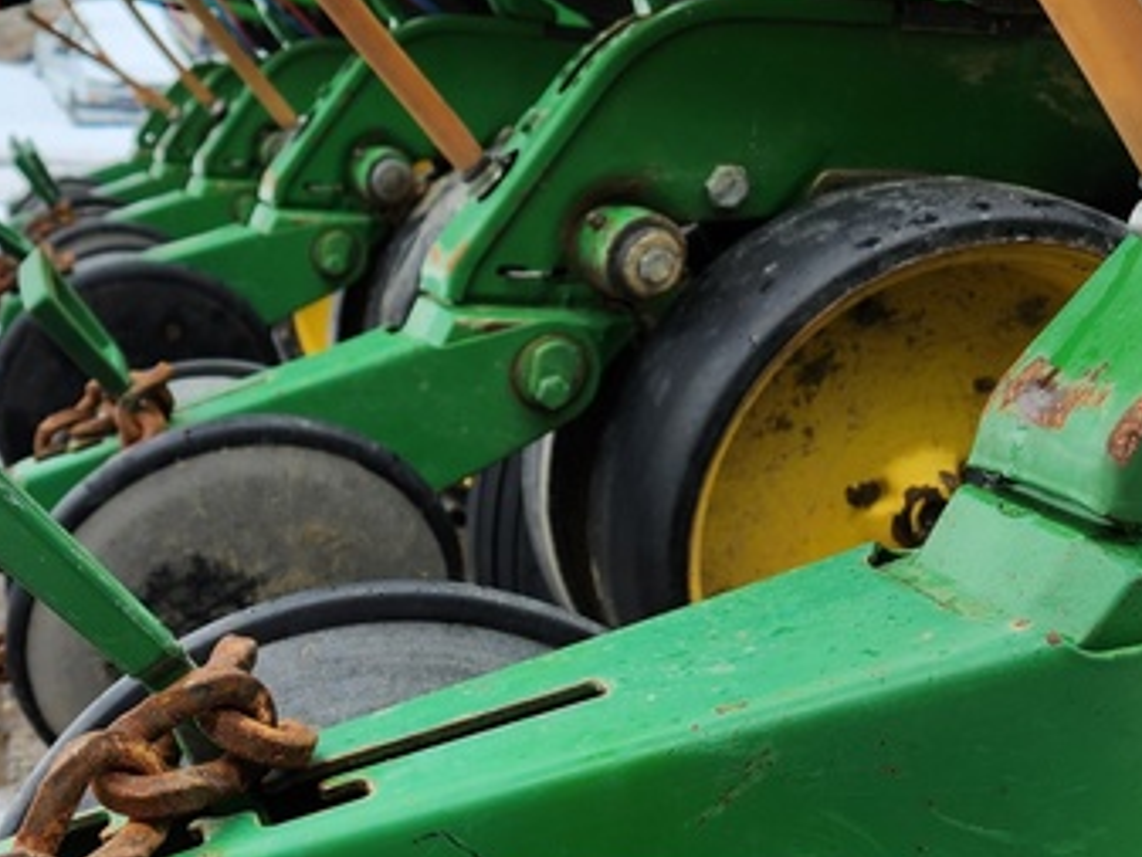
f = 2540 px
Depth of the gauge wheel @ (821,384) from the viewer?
149.7 centimeters

